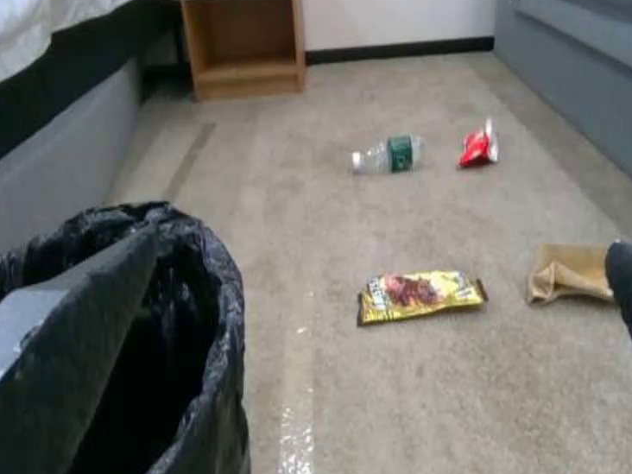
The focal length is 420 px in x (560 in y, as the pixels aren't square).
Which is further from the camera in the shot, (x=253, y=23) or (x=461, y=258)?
(x=253, y=23)

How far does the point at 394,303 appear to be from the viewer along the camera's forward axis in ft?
2.270

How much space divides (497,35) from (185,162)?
50.97 inches

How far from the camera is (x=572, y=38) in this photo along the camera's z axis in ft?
3.506

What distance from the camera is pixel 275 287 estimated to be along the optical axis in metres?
0.764

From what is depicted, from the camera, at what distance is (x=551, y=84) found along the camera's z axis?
1.233 m

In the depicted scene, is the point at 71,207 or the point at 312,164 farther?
the point at 312,164

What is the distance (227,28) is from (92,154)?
883 millimetres

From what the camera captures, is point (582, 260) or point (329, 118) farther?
point (329, 118)

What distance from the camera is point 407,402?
1.849 feet

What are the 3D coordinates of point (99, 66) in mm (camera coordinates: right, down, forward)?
(-530, -314, 1056)

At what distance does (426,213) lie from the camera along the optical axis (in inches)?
35.29

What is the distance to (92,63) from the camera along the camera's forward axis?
102.8cm

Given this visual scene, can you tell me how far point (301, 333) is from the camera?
0.676m

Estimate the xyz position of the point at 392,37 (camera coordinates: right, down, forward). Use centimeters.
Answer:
(33.4, -65.0, 178.7)

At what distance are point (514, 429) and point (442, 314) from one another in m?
0.185

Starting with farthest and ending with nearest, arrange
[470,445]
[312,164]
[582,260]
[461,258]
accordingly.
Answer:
[312,164] > [461,258] > [582,260] > [470,445]

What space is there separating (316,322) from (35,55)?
598 mm

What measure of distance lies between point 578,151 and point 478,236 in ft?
1.467

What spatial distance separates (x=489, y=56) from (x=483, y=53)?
0.037 meters

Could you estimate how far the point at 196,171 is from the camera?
3.762 ft

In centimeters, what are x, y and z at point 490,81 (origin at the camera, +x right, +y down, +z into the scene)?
(64.1, -42.7, 148.4)

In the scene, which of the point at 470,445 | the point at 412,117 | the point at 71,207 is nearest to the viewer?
the point at 470,445
